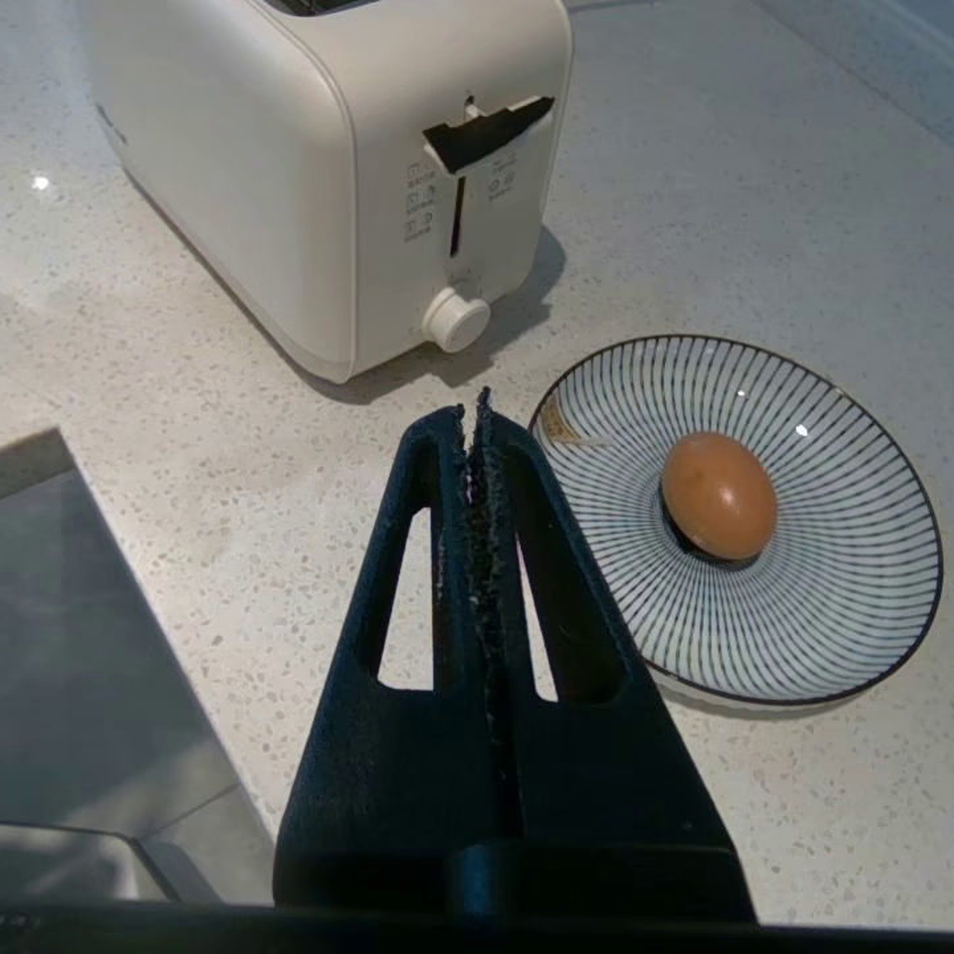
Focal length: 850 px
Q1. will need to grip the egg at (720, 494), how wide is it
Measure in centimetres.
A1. 4.3 cm

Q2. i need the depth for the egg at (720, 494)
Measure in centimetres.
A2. 35.8 cm

